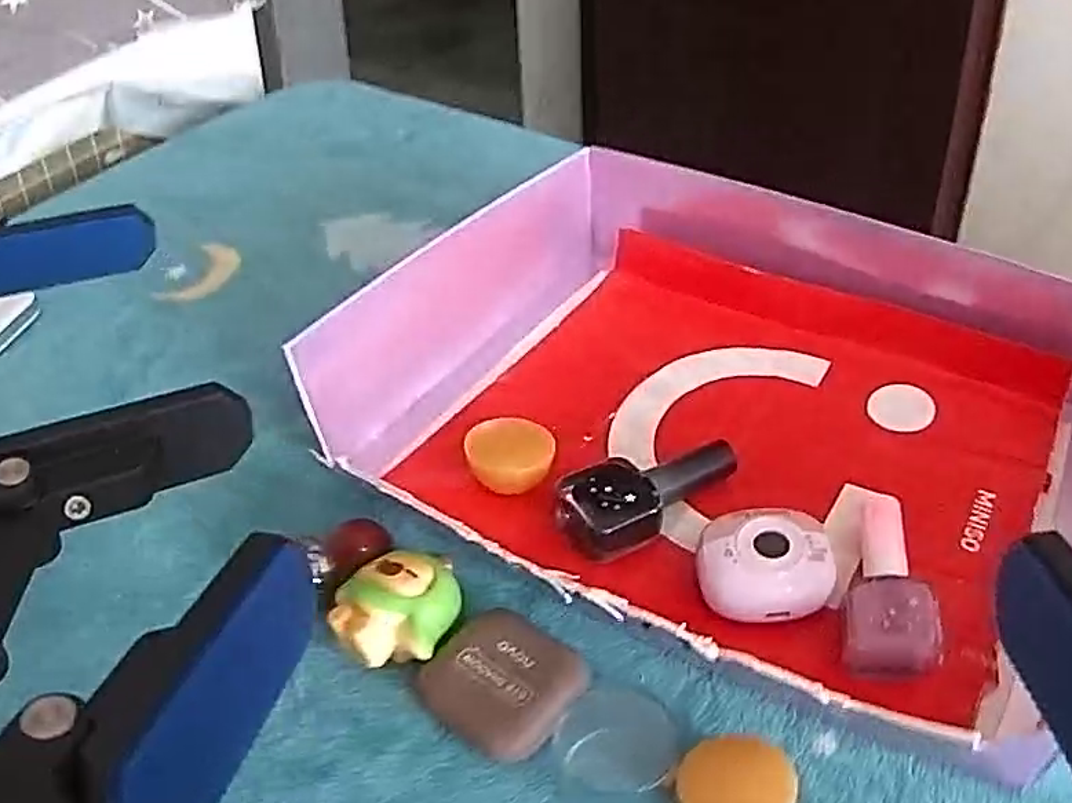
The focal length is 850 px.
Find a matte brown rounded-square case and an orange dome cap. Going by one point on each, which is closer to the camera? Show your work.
Matte brown rounded-square case: at (500, 681), depth ≈ 25.2 cm
Orange dome cap: at (507, 453), depth ≈ 33.4 cm
Compare the depths: 25.2 < 33.4
Closer: matte brown rounded-square case
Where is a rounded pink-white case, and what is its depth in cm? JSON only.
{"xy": [766, 564], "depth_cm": 28.4}
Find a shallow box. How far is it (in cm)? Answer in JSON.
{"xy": [442, 295], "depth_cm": 38.9}
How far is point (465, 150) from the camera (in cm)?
61.0
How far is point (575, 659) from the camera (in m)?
0.26
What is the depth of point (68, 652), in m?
0.26
